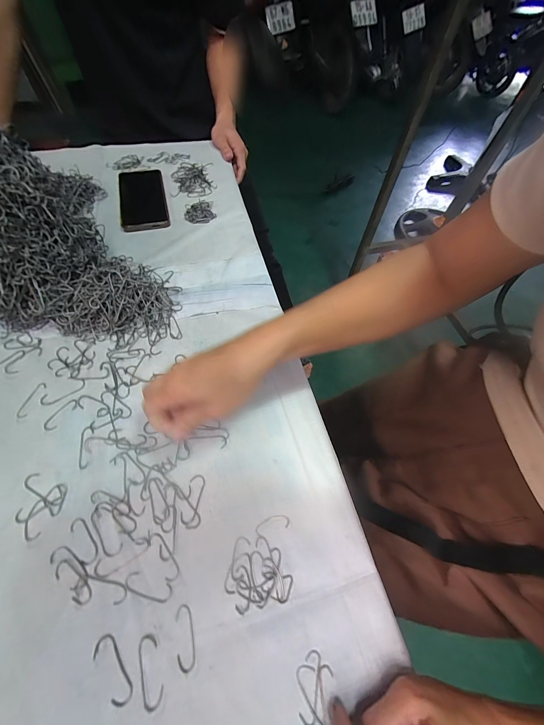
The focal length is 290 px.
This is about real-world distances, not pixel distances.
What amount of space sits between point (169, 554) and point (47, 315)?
0.986ft

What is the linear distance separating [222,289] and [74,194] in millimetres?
311

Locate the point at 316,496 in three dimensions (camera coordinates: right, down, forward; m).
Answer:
(0.044, 0.133, 0.284)

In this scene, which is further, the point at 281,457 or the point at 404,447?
the point at 404,447

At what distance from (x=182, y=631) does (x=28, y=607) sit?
0.414 feet

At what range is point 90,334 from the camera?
0.362 metres

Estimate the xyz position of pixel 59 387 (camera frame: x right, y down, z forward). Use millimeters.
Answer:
(-245, 29, 329)

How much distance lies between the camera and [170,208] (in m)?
0.512

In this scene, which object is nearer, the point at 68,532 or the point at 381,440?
the point at 68,532

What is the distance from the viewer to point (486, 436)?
0.283 meters

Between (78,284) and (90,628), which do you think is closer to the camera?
(90,628)

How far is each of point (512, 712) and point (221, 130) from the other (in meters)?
0.898

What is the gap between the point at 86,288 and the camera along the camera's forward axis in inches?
13.62

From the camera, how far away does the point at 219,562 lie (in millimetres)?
256

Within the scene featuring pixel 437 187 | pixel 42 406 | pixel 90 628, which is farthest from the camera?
pixel 437 187

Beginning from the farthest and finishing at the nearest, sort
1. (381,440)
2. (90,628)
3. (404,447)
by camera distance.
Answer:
(381,440) → (404,447) → (90,628)

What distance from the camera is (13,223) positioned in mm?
293

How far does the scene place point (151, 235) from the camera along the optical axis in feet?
1.568

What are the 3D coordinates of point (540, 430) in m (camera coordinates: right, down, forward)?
(0.239, 0.060, 0.255)

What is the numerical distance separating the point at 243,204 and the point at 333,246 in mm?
1347

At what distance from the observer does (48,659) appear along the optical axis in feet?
0.711

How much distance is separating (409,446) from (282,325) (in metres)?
0.245

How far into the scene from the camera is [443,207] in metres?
2.045
